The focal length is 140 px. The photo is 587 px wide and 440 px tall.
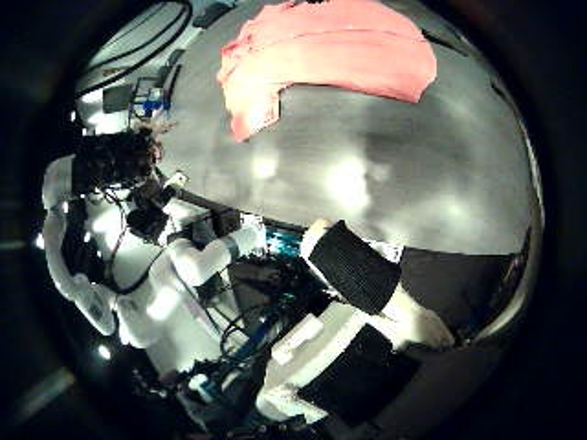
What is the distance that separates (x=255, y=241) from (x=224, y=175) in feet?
0.904

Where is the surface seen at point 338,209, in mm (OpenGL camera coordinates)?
(107, 14, -287)

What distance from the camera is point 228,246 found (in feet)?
1.411

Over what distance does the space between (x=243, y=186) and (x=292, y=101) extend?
0.274 metres

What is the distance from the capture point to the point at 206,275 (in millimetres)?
340

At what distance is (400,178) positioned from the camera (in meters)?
0.207

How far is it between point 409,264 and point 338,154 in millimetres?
1158

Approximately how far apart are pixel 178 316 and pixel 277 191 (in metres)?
5.155

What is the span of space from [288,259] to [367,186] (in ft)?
1.292

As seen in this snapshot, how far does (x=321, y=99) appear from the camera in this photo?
23.3 centimetres

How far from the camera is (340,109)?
223 mm

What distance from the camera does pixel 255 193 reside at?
39.2 centimetres

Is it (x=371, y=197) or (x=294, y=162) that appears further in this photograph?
(x=294, y=162)

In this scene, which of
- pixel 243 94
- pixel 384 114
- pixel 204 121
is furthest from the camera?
pixel 204 121

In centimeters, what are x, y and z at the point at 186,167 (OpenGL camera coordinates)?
(-53.6, 25.5, -59.2)

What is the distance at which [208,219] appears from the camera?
174.9 cm

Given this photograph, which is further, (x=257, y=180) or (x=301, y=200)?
(x=257, y=180)

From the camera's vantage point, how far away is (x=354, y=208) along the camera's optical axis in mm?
268

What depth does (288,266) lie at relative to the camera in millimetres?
531

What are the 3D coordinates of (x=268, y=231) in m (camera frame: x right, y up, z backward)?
(-0.077, -0.060, -0.525)

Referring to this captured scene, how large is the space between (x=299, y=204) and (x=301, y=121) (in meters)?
0.192

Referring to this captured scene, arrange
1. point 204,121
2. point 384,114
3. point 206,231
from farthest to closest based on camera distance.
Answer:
point 206,231
point 204,121
point 384,114

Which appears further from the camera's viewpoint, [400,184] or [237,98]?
[237,98]
